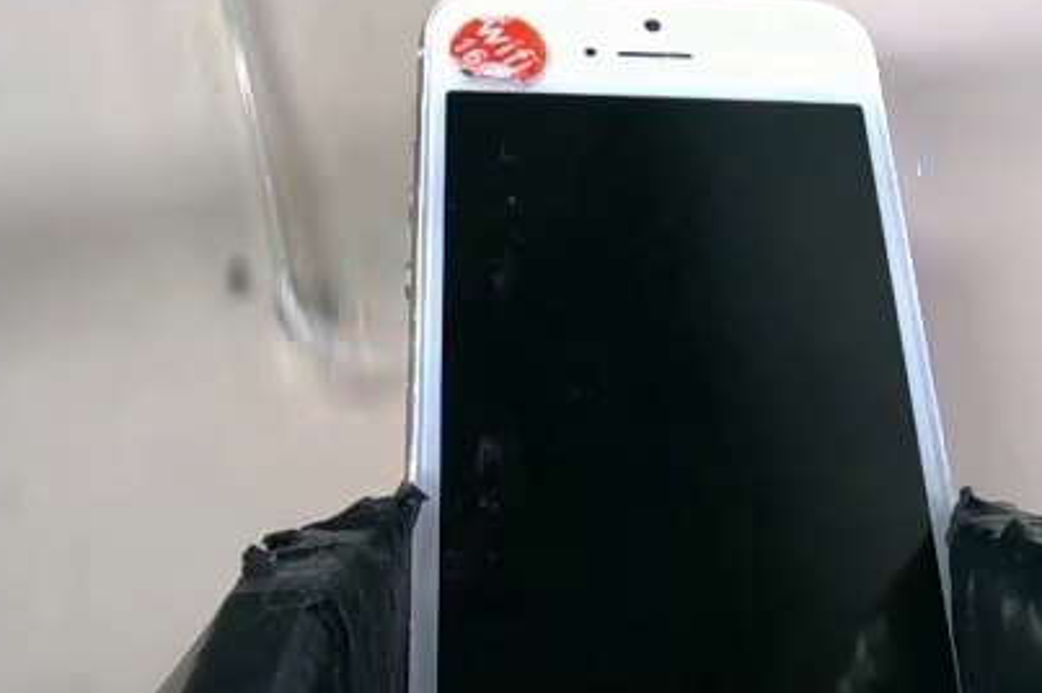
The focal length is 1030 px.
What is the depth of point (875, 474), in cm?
10.5
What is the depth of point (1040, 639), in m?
0.080
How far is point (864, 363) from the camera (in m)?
0.110
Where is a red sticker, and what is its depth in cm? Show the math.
Position in the image: (495, 40)
Edge pixels: (451, 50), (546, 50)
Span in pixels = 546 - 451 = 95 px
True span ≈ 1.2 cm
Distance from the camera = focal length * true span / span in pixels = 1030 * 1.2 / 95 = 13.0 cm
